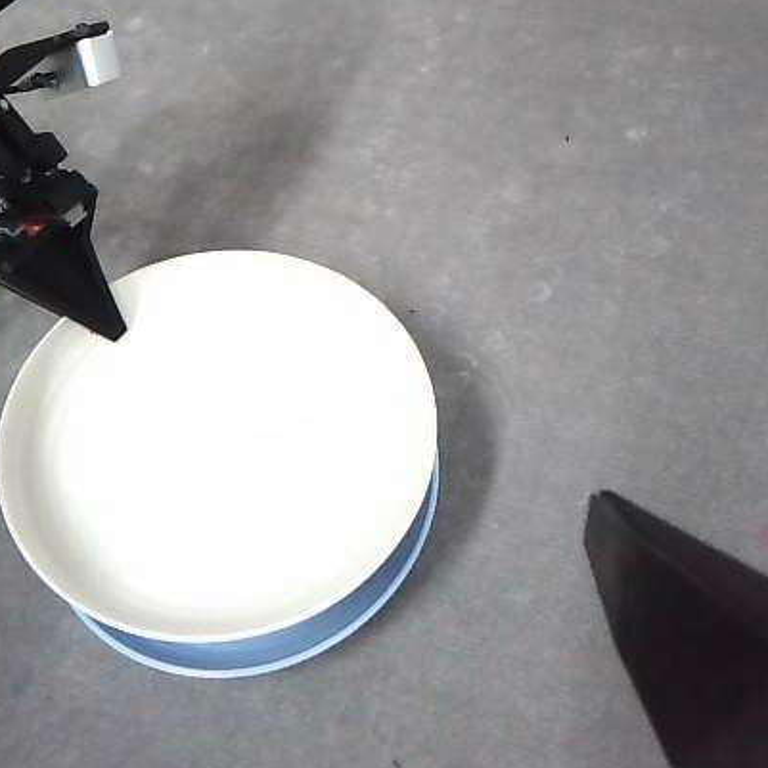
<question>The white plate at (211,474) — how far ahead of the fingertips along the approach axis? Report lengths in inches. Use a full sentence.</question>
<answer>For the fingertips to be even with the white plate at (211,474), the arm must advance 10.1 inches.</answer>
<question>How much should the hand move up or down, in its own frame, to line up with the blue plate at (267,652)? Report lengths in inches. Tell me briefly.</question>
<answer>Go 7.5 inches down.</answer>
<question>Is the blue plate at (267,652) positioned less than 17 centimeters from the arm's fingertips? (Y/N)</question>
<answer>N</answer>
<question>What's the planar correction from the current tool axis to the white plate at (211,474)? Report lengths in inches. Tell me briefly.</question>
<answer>Move 1.1 inches to the left and 5.9 inches down.</answer>
